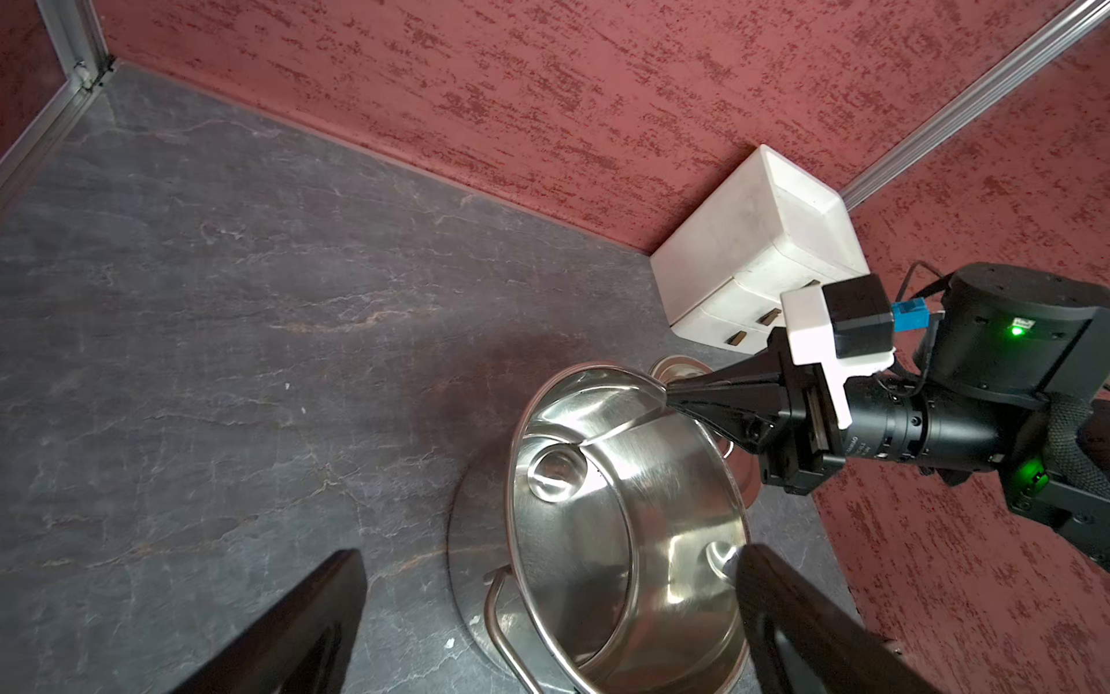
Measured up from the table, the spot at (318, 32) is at 112 millimetres.
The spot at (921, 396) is 348 millimetres above the table.
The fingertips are 338 millimetres off the table.
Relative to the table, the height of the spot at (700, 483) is 128 millimetres.
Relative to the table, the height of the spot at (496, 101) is 131 millimetres.
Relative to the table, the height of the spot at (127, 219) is 0 millimetres.
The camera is 431 millimetres above the table.
